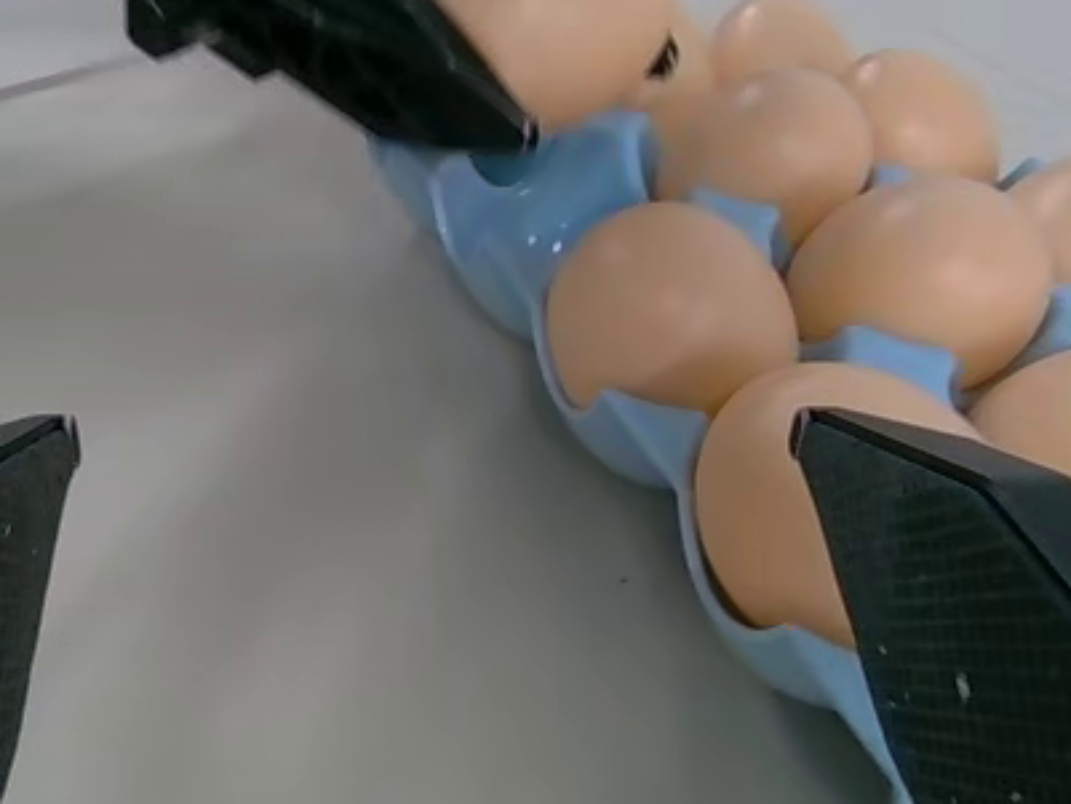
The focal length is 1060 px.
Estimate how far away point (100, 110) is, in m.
0.305
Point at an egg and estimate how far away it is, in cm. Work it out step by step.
Pixel: (666, 308)
Endpoints: (546, 307), (786, 307)
Span in pixels = 786 - 546 = 240 px
Physical span ≈ 4.0 cm
Distance = focal length · physical span / span in pixels = 1060 · 4.0 / 240 = 17.7 cm
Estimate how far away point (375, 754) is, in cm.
15.4
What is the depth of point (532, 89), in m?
0.204
